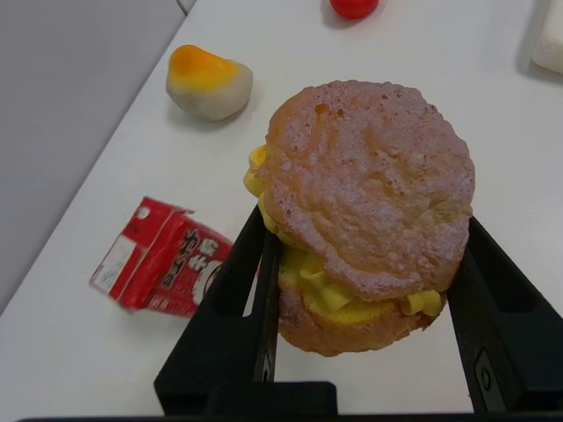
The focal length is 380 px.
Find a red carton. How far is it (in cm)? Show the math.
Location: (156, 271)
Edges: (133, 309), (191, 219)
Apparent size = √((191 - 133)² + (309 - 219)²) = 107 px
Actual size ≈ 4.8 cm
Distance from the camera = focal length · actual size / apparent size = 380 · 4.8 / 107 = 17.0 cm
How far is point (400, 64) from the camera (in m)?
0.290
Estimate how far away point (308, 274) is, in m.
0.103
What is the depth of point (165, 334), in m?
0.251
